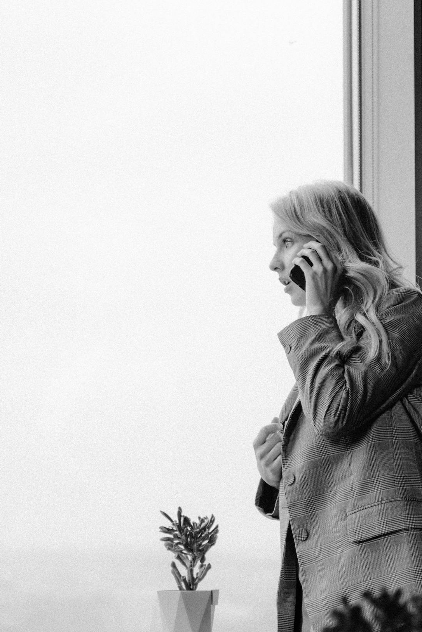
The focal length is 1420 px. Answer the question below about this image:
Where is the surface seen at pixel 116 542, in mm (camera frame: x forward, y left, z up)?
(3700, 245, -590)

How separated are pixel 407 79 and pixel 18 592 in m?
1.88

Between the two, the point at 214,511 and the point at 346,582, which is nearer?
the point at 346,582

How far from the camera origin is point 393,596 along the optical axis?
4.83 ft

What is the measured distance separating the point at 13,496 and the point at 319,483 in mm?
1006

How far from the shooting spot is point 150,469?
377 cm

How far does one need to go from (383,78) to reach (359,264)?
4.79ft

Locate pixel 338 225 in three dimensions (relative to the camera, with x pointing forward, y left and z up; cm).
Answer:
(303, -27, 19)

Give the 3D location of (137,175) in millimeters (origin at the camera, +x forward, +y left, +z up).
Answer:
(3808, 197, 376)

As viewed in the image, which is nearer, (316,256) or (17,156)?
(316,256)

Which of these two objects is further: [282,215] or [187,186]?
[187,186]

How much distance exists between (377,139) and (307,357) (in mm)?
1596

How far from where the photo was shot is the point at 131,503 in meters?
3.72

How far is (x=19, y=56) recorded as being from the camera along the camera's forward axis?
3649mm

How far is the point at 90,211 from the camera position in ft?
12.2

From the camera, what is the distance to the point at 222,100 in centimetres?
398

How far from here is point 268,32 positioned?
4078 mm

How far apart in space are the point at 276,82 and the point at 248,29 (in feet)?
0.55

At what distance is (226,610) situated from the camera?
385 centimetres

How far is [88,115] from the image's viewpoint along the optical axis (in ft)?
12.3

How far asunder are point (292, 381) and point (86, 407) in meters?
0.63
